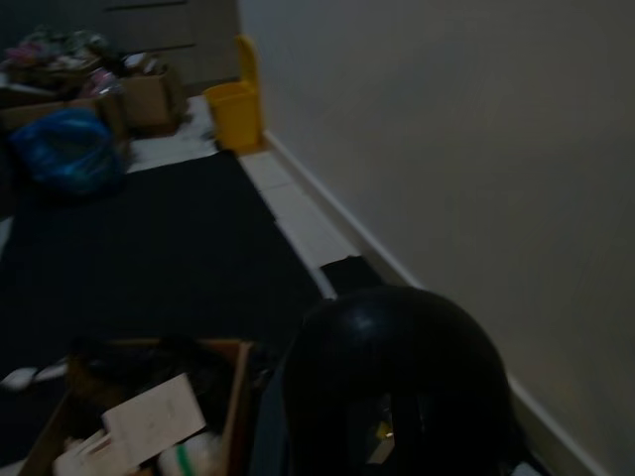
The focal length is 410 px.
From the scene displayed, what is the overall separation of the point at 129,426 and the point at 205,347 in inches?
6.38

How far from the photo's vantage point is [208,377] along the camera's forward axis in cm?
66.6

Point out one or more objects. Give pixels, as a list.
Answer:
- yellow bin (235,110)
- blue bag (68,149)

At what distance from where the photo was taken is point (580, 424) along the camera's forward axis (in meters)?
0.599

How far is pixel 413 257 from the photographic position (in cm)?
91.0

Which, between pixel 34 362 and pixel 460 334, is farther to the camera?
pixel 34 362

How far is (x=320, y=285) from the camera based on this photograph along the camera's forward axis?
41.48 inches

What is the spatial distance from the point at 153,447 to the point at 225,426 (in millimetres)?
115

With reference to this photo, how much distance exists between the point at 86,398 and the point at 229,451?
26.2 cm

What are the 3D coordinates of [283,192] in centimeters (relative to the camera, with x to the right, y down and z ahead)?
(-13.1, -14.8, 144.6)

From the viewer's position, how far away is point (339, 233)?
1229 mm

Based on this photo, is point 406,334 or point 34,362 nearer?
point 406,334

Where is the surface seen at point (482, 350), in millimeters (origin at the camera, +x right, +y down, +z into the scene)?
(41, 29, 100)

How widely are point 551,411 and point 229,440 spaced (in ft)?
1.667

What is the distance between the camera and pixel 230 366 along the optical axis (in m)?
0.703

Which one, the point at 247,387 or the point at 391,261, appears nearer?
the point at 247,387

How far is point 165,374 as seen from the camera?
0.651 metres

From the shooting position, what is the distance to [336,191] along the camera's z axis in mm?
1207
